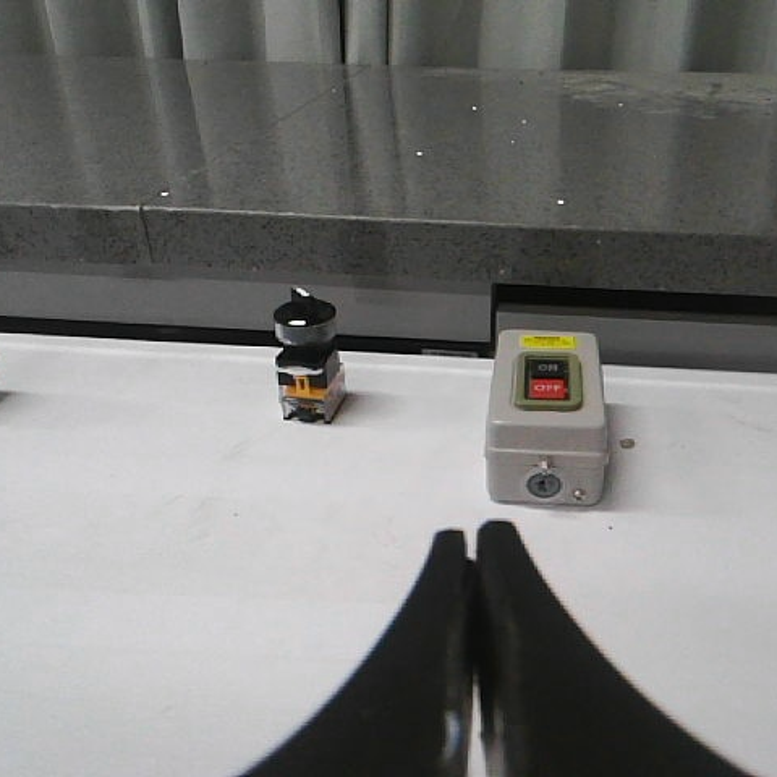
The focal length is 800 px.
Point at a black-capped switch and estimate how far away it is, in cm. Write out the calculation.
Pixel: (308, 361)
Opposite edges: (300, 286), (315, 421)
Apparent size = sqrt((315 - 300)**2 + (421 - 286)**2) = 136 px
Real size ~ 7.8 cm
Distance from the camera = focal length * real size / apparent size = 800 * 7.8 / 136 = 45.9 cm
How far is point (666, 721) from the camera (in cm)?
6.8
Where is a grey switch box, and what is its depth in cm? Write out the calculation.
Pixel: (549, 415)
Opposite edges: (488, 417), (607, 417)
Apparent size = 607 - 488 = 119 px
Real size ~ 5.7 cm
Distance from the camera = focal length * real size / apparent size = 800 * 5.7 / 119 = 38.3 cm
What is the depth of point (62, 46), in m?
1.09
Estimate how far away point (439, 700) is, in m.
0.07
